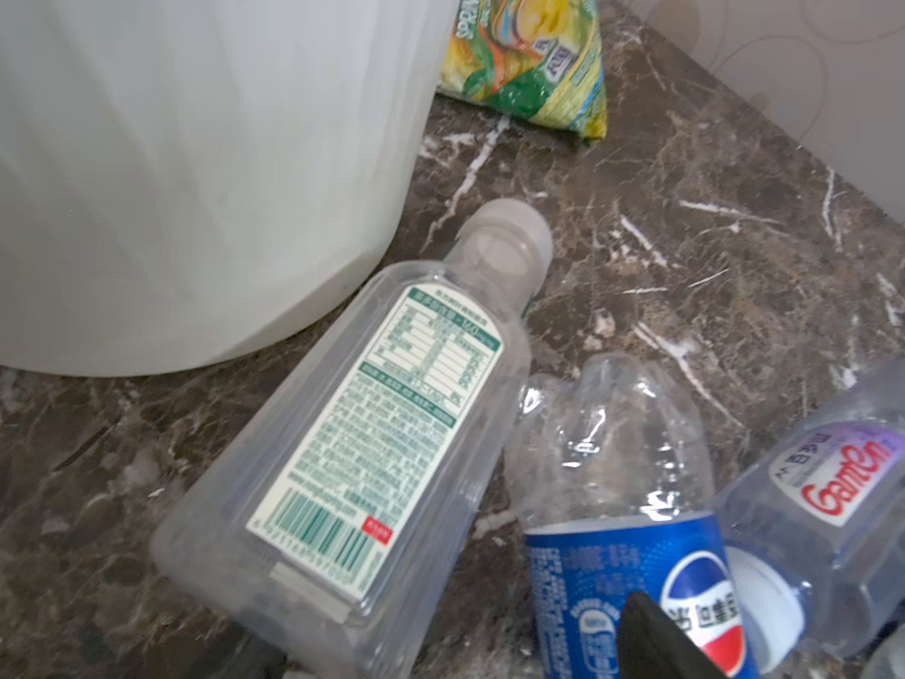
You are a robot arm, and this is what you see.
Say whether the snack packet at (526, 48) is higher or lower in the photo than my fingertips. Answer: higher
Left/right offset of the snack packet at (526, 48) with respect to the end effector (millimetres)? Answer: 47 right
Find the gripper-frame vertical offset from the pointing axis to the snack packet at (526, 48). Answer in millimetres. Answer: 138 up
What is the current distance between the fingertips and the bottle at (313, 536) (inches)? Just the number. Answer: 1.4
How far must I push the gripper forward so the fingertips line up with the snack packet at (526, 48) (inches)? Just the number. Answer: 9.5
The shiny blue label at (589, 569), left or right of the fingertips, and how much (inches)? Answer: 1.5 right
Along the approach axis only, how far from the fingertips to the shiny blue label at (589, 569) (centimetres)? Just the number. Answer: 1.6
